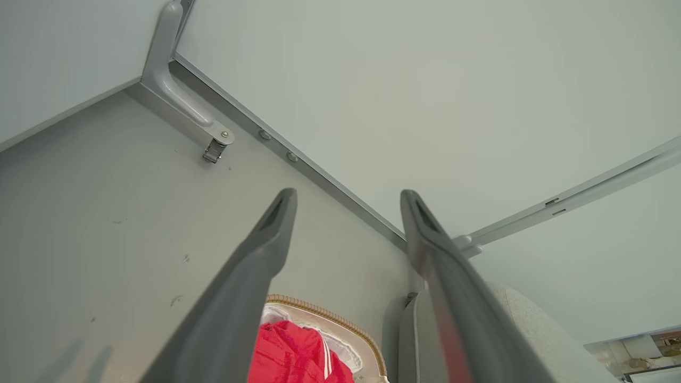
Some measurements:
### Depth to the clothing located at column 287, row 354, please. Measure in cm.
~37.8 centimeters

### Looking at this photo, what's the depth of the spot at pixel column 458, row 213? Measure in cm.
~81.3 centimeters

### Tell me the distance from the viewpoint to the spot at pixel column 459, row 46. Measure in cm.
~52.9 centimeters

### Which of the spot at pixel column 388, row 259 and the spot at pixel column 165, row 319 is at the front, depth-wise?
The spot at pixel column 165, row 319

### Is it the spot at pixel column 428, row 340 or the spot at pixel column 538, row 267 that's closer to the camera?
The spot at pixel column 428, row 340

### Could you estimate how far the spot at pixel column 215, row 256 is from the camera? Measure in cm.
~54.5 centimeters

